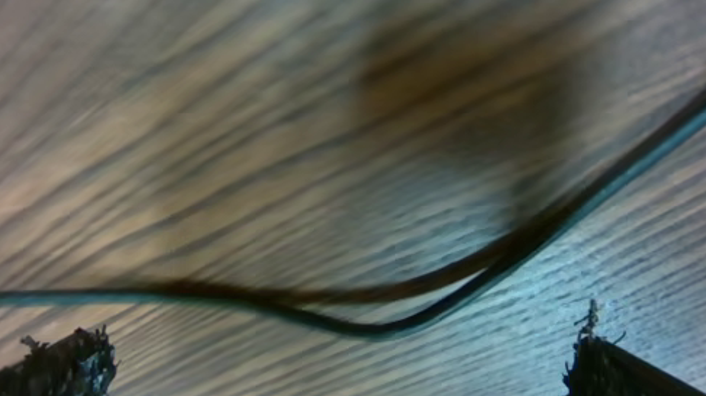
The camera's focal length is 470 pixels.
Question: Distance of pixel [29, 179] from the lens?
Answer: 13.0 cm.

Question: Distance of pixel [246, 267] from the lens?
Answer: 13.3 cm.

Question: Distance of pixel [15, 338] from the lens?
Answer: 15.5 cm.

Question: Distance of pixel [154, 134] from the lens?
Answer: 12.1 cm.

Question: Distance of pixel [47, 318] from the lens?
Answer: 14.9 cm.

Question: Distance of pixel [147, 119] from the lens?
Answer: 12.0 cm.

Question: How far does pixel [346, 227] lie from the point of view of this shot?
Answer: 12.4 cm.

